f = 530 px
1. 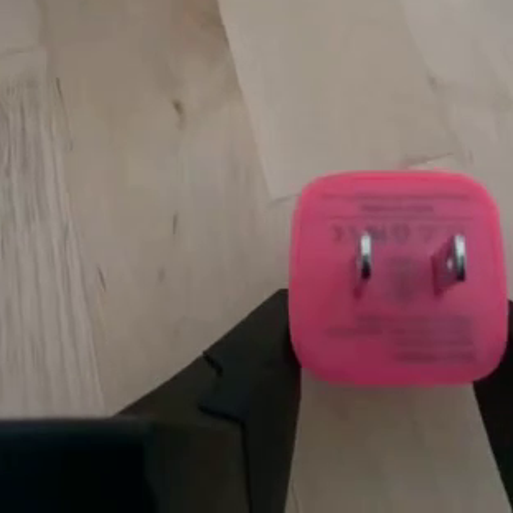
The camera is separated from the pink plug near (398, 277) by 0.080m.
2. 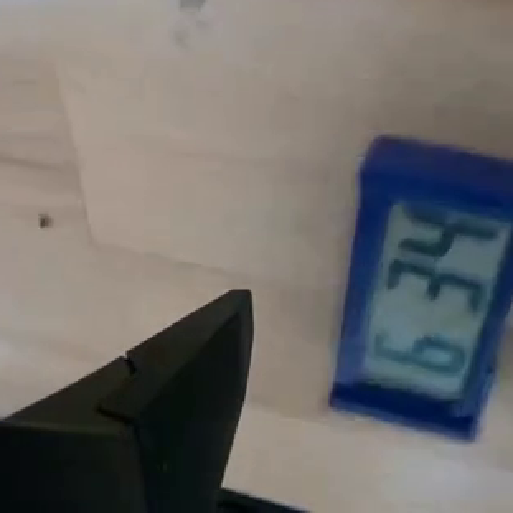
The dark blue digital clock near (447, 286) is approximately 0.031m in width.
